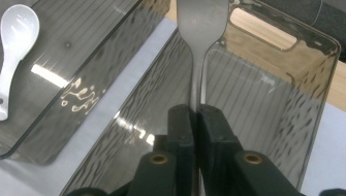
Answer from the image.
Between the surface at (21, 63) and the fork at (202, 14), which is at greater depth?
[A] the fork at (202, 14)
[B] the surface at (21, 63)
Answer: B
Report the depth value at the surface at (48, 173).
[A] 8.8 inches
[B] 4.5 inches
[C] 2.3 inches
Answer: A
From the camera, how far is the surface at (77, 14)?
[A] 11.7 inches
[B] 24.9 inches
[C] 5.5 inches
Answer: A
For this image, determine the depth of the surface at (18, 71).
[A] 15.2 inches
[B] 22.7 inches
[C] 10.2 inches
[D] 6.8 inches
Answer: C
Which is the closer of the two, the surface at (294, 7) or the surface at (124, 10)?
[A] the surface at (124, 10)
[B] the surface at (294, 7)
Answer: A
